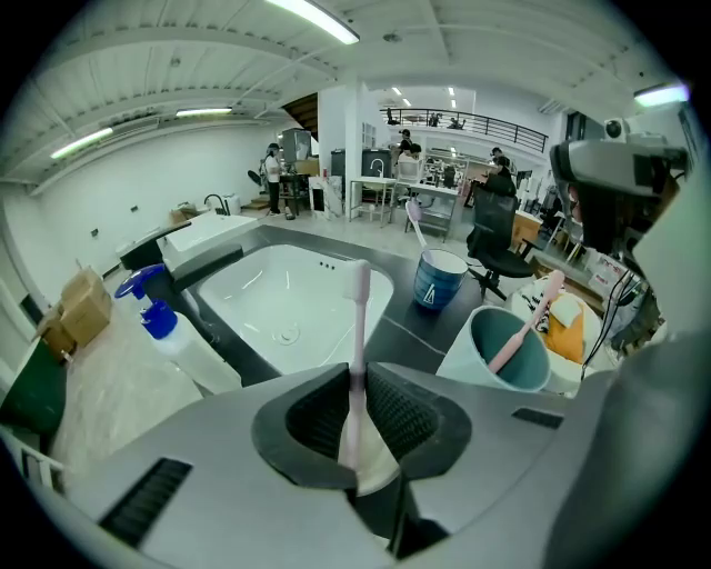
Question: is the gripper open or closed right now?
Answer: it's closed around something thin and pink.

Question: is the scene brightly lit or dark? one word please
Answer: bright

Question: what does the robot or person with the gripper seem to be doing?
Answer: it looks like they're moving a toothbrush near a sink, maybe to put it in a cup.

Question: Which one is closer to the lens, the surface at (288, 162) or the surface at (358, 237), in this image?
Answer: I'd say the surface at (358, 237).

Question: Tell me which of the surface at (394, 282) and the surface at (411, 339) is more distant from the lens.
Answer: It's the surface at (394, 282).

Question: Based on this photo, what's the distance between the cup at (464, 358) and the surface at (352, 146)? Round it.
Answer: Roughly 363 centimetres.

